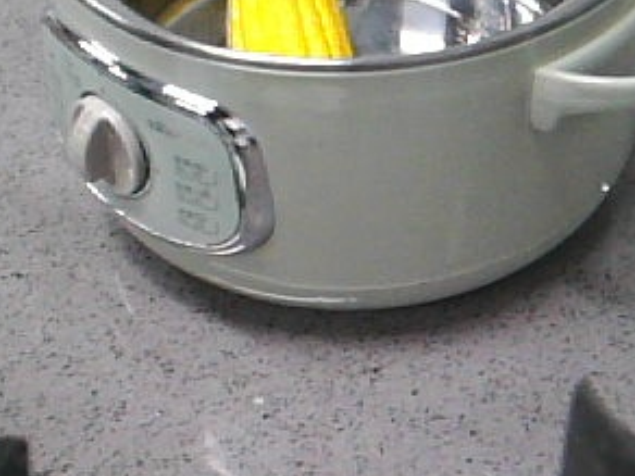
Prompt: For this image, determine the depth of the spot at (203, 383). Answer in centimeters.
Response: Around 41.7 cm

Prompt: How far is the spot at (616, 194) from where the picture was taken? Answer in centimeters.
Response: Around 48.4 cm

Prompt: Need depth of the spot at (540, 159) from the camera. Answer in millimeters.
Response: Around 379 mm

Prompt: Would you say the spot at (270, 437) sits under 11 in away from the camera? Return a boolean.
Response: False

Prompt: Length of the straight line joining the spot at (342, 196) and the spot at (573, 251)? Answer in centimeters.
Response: Around 13.9 cm

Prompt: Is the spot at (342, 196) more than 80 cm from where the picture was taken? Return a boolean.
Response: False

